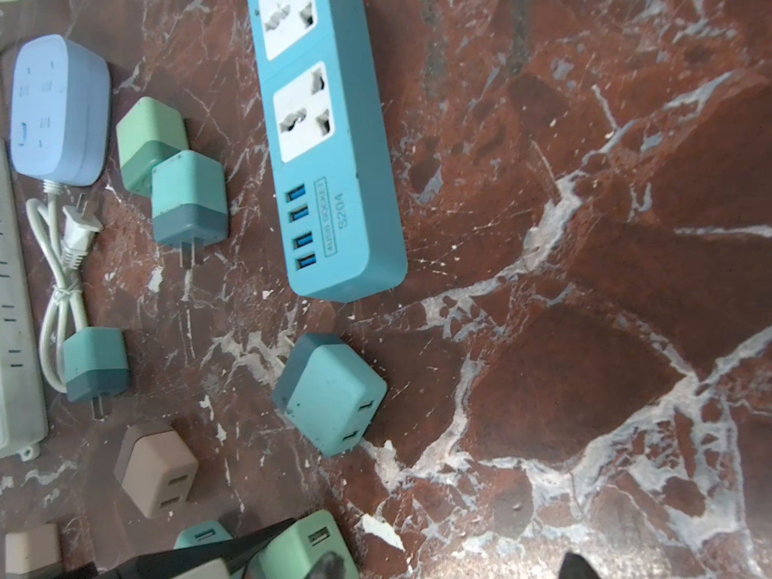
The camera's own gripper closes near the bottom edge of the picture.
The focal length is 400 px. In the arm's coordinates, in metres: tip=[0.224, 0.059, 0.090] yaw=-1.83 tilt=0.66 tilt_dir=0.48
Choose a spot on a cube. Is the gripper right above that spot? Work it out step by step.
Cube: at (330, 393)
Going straight down, the gripper lands at: (533, 472)
Gap right in the picture ≈ -0.088 m
Gap up in the picture ≈ 0.029 m
Picture right, in the arm's axes = (cos(yaw), sin(yaw)) = (cos(-1.83), sin(-1.83)) = (-0.256, -0.967)
Picture up, in the arm's axes = (-sin(yaw), cos(yaw)) = (0.967, -0.256)
Move = gap right × picture right + gap up × picture up = -0.088 × (-0.256, -0.967) + 0.029 × (0.967, -0.256) = (0.051, 0.078) m
Goal = tip + move = (0.224, 0.059) + (0.051, 0.078) = (0.275, 0.137) m
Length of the move = √(0.051² + 0.078²) = 0.093 m
Lined up (within 0.02 m)? 0.093 ≥ 0.02, so no
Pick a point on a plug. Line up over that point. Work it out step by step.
Plug: at (97, 371)
Going straight down, the gripper lands at: (533, 472)
Gap right in the picture ≈ -0.316 m
Gap up in the picture ≈ 0.034 m
Picture right, in the arm's axes = (cos(yaw), sin(yaw)) = (cos(-1.83), sin(-1.83)) = (-0.256, -0.967)
Picture up, in the arm's axes = (-sin(yaw), cos(yaw)) = (0.967, -0.256)
Move = gap right × picture right + gap up × picture up = -0.316 × (-0.256, -0.967) + 0.034 × (0.967, -0.256) = (0.114, 0.297) m
Goal = tip + move = (0.224, 0.059) + (0.114, 0.297) = (0.338, 0.356) m
Length of the move = √(0.114² + 0.297²) = 0.318 m
Already lined up (within 0.02 m)? 0.318 ≥ 0.02, so no
